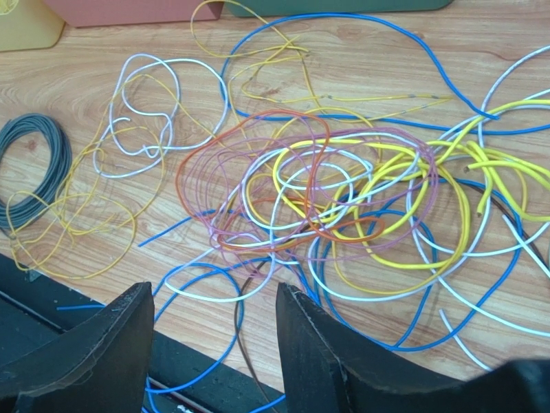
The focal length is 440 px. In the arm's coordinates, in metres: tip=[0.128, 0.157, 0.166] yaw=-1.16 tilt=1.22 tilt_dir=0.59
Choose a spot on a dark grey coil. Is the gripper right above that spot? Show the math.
Dark grey coil: pixel (33, 127)
Going straight down, the gripper lands at: (320, 337)
Offset right in the picture ≈ -0.283 m
Offset up in the picture ≈ 0.227 m
Picture right, in the arm's axes = (cos(yaw), sin(yaw)) = (cos(-1.16), sin(-1.16)) = (0.399, -0.917)
Picture up, in the arm's axes = (-sin(yaw), cos(yaw)) = (0.917, 0.399)
Move = offset right * picture right + offset up * picture up = -0.283 * (0.399, -0.917) + 0.227 * (0.917, 0.399) = (0.095, 0.350) m
New position = tip + move = (0.128, 0.157) + (0.095, 0.350) = (0.223, 0.507) m
Length of the move = sqrt(0.095^2 + 0.350^2) = 0.363 m
Lined up (within 0.02 m)? 0.363 >= 0.02, so no
